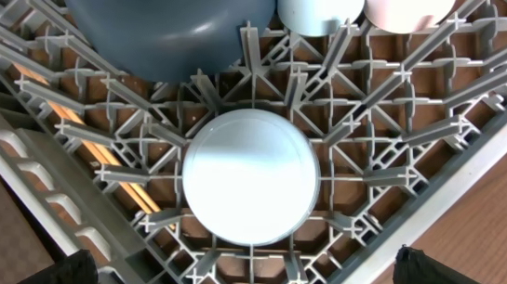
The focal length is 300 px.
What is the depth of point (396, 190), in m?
0.29
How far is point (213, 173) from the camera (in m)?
0.22
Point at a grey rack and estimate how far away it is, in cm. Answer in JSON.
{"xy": [3, 115], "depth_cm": 28.7}
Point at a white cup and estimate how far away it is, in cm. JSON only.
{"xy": [313, 18], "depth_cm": 24.8}
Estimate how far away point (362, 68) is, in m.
0.30
